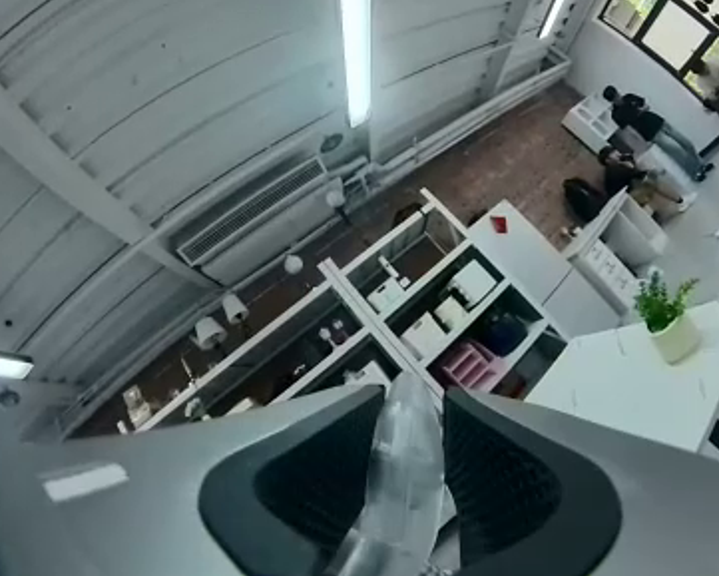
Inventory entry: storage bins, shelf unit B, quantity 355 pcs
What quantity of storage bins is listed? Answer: The listed quantity of storage bins is 355 pcs.
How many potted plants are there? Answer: Just one
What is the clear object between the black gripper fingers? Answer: A transparent plastic bottle-like object
What depth would a depth sensor at the camera report for the table at (x=658, y=373)? I need it in centimeters. Answer: 46
The spot at (x=670, y=100) to the potted plant at (x=666, y=313), how far? I need it in centimeters. Answer: 484
How far from the spot at (x=644, y=355) is the table at (x=658, y=373)? I need it in centimeters. Answer: 10
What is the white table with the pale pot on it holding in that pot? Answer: The pot on the white table holds a green plant.
